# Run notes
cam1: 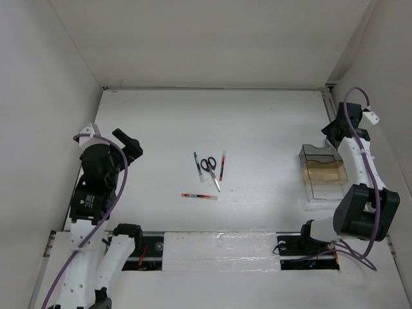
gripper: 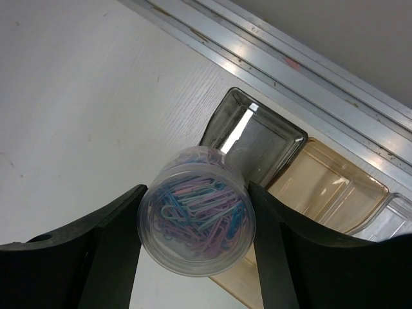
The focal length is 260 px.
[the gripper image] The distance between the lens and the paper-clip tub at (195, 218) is 125mm.
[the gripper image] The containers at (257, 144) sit 283mm from the camera.
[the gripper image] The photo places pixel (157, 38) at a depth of 298mm.
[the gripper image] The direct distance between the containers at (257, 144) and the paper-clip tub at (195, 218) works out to 175mm.
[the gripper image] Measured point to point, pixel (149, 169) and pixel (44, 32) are 224mm apart.
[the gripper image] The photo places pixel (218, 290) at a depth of 306mm.
